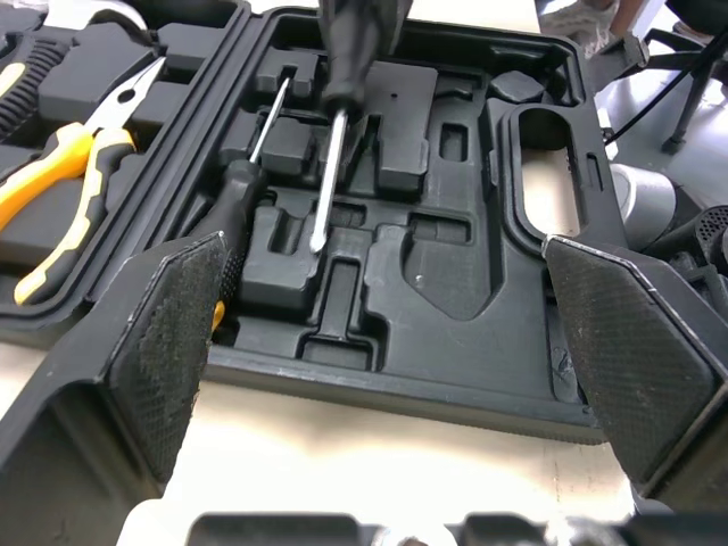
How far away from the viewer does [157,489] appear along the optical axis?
7.1 centimetres

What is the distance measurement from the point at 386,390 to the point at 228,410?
2.58 inches

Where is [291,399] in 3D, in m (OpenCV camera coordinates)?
(-0.028, 0.049, 0.171)

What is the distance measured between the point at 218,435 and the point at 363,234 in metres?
0.099

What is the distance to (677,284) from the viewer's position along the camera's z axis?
0.070 m

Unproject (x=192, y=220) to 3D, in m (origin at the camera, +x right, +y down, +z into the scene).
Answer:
(-0.070, -0.022, 0.182)

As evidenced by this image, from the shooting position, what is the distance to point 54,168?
0.188 m

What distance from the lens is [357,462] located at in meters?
0.159

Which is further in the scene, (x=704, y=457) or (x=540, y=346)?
(x=540, y=346)

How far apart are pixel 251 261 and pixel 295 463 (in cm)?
7.6

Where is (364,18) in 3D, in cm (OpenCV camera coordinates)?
(0.1, -10.8, 18.8)

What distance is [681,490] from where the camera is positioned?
0.211 feet

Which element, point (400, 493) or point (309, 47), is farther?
point (309, 47)

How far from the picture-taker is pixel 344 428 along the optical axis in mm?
166

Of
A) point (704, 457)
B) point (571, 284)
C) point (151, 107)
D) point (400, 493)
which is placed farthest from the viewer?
point (151, 107)

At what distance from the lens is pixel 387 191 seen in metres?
0.207

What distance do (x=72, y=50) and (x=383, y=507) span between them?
26.5 centimetres

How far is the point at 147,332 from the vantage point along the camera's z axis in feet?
0.212

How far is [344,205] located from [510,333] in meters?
0.096

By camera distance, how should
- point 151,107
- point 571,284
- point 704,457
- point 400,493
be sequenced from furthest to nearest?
point 151,107
point 400,493
point 571,284
point 704,457

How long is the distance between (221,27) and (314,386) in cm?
23.2

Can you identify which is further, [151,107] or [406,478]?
[151,107]

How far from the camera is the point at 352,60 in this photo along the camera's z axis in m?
0.187
